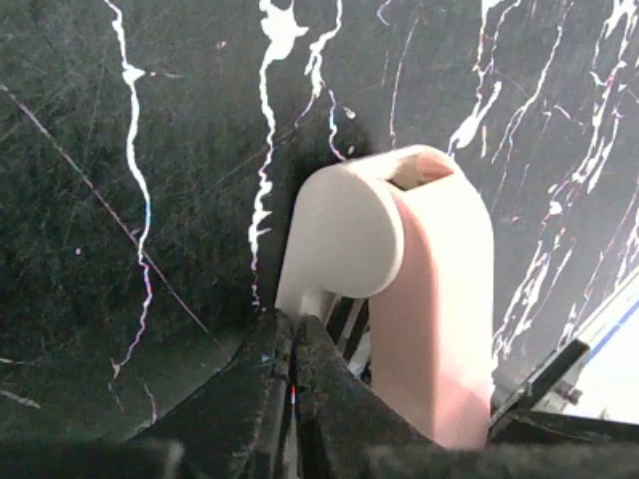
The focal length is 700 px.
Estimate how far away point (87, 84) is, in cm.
9.2
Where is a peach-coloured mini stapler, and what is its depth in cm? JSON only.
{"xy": [391, 231], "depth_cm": 12.3}
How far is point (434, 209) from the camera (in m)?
0.125
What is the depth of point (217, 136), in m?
0.115
